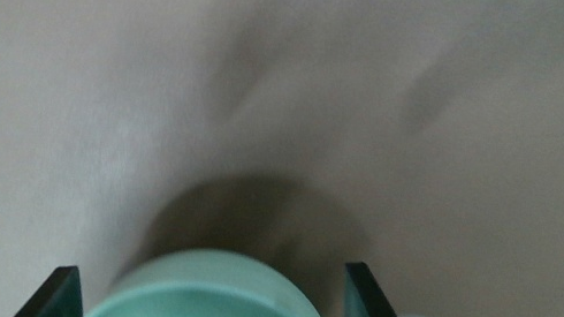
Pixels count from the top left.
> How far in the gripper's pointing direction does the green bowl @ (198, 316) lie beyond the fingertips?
67mm
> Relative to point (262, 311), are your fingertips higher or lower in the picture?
higher
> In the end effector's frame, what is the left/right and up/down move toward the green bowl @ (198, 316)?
13mm to the left and 60mm down
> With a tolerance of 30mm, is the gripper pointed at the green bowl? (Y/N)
N
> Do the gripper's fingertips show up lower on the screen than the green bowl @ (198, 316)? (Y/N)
N
